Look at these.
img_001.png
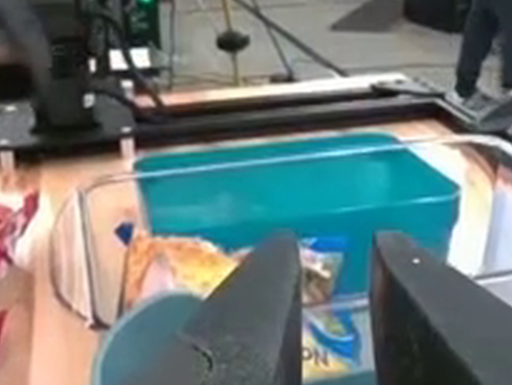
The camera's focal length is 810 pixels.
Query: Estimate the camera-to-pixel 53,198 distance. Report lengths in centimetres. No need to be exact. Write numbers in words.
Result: sixty-seven centimetres
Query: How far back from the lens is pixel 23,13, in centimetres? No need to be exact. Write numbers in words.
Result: twenty-eight centimetres
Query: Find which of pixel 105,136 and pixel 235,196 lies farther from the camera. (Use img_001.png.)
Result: pixel 105,136
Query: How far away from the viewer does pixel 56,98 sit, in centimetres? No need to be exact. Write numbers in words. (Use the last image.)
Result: seventy-six centimetres
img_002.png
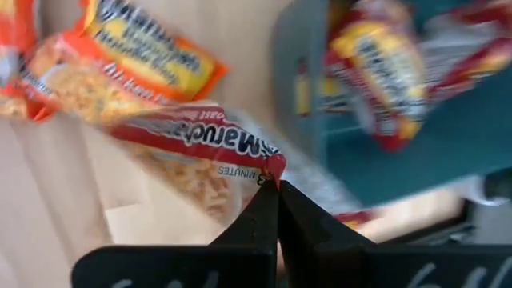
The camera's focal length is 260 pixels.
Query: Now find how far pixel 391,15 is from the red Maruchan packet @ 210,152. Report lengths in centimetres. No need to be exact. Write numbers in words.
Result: twenty centimetres
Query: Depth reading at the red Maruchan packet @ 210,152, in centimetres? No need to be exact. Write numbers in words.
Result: eleven centimetres
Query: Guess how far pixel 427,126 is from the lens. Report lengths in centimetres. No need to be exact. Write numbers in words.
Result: thirty-one centimetres
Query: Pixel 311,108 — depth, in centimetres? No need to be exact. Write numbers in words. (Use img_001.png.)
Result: eighty-one centimetres
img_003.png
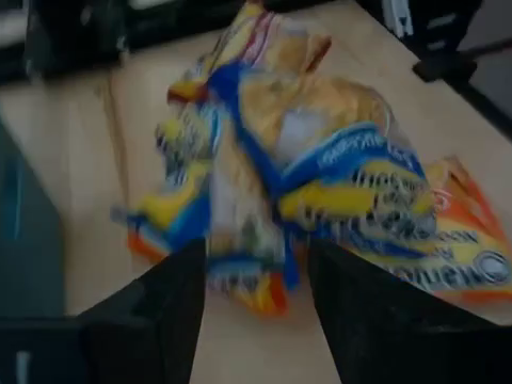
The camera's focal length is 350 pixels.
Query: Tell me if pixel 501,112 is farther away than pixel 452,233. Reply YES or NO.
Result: YES
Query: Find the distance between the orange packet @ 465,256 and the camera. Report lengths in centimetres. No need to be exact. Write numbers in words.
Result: twenty-one centimetres
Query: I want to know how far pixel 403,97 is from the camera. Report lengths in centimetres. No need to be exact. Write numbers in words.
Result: thirty-five centimetres
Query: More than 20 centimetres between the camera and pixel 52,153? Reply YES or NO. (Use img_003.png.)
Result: YES
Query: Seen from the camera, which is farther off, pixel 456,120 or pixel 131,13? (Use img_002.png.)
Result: pixel 456,120
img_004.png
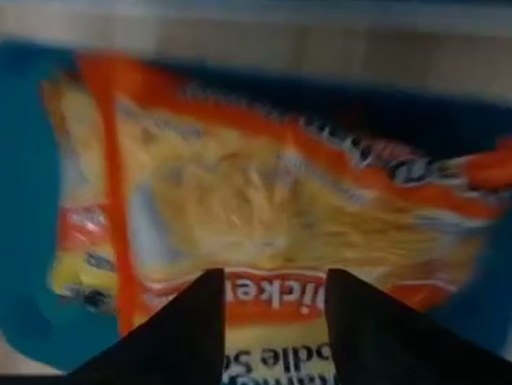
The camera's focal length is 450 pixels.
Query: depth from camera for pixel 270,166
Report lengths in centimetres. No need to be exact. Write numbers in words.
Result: eleven centimetres
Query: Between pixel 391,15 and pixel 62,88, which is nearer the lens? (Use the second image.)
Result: pixel 62,88
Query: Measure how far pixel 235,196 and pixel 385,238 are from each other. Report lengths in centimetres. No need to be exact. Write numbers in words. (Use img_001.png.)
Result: thirty-nine centimetres
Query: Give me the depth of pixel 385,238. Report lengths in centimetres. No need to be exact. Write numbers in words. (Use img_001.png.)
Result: ten centimetres
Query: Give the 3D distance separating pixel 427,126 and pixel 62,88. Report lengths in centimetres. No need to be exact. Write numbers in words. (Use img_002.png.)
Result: thirty-six centimetres
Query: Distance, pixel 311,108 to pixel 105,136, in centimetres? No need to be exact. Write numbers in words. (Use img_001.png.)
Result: twenty centimetres
